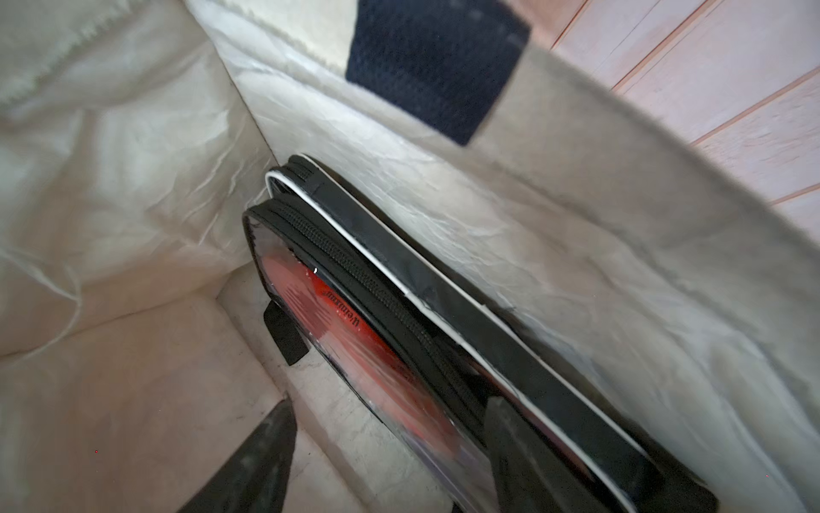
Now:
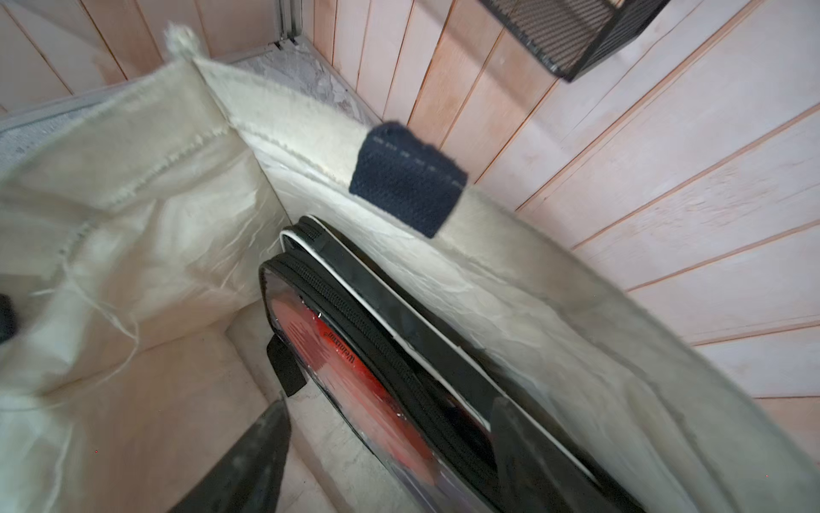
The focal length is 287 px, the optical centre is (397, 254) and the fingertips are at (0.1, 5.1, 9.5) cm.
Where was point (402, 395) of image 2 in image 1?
[417, 360]
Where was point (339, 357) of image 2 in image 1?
[341, 319]
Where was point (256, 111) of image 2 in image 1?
out of view
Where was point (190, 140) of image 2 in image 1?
[110, 2]
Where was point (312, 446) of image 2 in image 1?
[316, 416]
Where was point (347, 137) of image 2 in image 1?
out of view
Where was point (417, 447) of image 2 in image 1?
[432, 415]
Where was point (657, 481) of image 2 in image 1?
[741, 460]
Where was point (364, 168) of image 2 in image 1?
[367, 25]
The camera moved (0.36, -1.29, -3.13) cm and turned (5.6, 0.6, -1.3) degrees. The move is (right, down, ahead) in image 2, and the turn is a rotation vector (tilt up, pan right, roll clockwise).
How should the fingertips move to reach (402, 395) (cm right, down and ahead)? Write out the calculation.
Match in image 1: (417, 360)
Lens distortion: small
With the camera's turn undone = (417, 360) rotated by (-5.6, -0.6, 1.3) degrees = (412, 394)
Parallax in x = 412 - 402 = 10 px
Pixels from centre = 412 - 397 = 15 px
Depth = (focal length × move right - pixels from centre × move ahead) / parallax = (287 × 0.36 - 15 × (-3.13)) / 10 = (103.32 - (-46.95)) / 10 = 150.27 / 10 = 15.0 cm
Right of the camera ≈ 0.3 cm
Down from the camera ≈ 6.9 cm
From the fingertips = (right, down, depth) - fingertips = (0.3, 6.9, 15.0) - (0.1, 5.1, 9.5) = (0.2, 1.8, 5.5) cm
Between the fingers? no
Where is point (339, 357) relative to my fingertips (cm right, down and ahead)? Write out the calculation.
Match in image 1: (341, 319)
Lens distortion: small
With the camera's turn undone = (341, 319) rotated by (-5.6, -0.6, 1.3) degrees = (334, 348)
Parallax in y = 348 - 357 = -9 px, too small to triangulate
Estimated depth ≈ 17.2 cm
Right of the camera ≈ -3.4 cm
Down from the camera ≈ 5.8 cm
From the fingertips = (right, down, depth) - fingertips = (-3.4, 5.8, 17.2) - (0.1, 5.1, 9.5) = (-3.5, 0.7, 7.7) cm
Between the fingers? no
